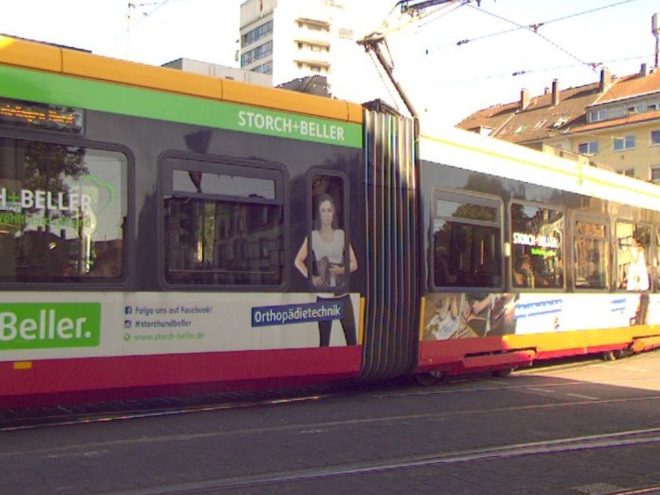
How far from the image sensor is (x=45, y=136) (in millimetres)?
6962

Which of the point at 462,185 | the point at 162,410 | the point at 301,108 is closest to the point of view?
the point at 162,410

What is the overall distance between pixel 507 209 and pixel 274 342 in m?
4.85

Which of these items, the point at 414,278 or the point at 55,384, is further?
the point at 414,278

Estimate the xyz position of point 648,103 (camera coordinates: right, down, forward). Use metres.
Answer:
(25.26, -11.01, 68.68)

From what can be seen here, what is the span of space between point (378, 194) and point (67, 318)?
394cm

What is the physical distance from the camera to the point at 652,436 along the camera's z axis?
7458 millimetres

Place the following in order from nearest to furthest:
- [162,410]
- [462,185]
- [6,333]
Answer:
[6,333]
[162,410]
[462,185]

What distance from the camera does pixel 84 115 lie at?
7237 mm

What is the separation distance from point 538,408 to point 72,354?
4801mm

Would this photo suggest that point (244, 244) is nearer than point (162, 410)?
No

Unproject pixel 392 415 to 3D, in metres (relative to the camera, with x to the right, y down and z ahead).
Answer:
(0.60, 1.59, 8.22)

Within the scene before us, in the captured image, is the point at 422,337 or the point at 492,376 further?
the point at 492,376

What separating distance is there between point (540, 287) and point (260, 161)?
5853 mm

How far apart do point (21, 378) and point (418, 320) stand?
4933 mm

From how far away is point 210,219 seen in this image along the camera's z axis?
1036 cm

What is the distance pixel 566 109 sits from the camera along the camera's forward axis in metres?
76.8

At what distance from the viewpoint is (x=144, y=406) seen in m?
8.28

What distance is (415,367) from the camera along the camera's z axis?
414 inches

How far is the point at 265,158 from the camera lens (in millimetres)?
8530

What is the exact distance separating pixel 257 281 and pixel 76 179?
2853 mm

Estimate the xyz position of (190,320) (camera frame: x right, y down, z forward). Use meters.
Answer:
(-1.34, 0.67, 7.87)

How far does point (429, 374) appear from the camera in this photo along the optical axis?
37.7ft
